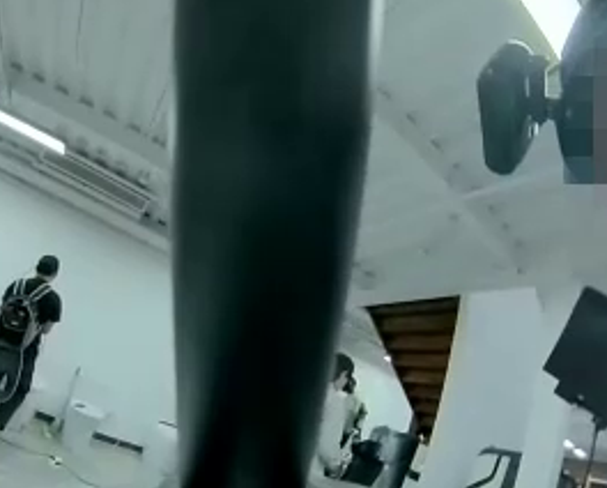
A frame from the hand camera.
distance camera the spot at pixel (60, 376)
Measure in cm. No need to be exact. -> Depth: 297 cm.
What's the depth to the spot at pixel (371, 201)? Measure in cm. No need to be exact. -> Depth: 279 cm.
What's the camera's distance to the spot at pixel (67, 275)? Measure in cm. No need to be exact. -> Estimated at 327 cm.
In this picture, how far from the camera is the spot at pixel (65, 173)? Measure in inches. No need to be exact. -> Depth: 120 in.
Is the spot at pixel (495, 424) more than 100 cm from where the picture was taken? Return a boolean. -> true
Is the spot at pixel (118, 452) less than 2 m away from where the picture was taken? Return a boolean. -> false
